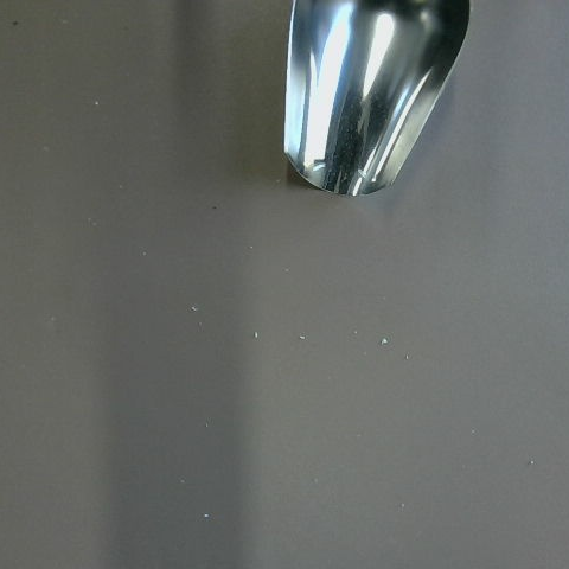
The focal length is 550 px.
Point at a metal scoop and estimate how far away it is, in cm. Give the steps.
Location: (370, 62)
Edges: (286, 94), (436, 98)
Size in pixels = sqrt((436 - 286)^2 + (98 - 94)^2) = 150 px
True size: about 8.6 cm
Distance = focal length * true size / size in pixels = 550 * 8.6 / 150 = 31.5 cm
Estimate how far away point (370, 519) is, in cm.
35.1
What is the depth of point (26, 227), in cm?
34.3
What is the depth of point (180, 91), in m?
0.339
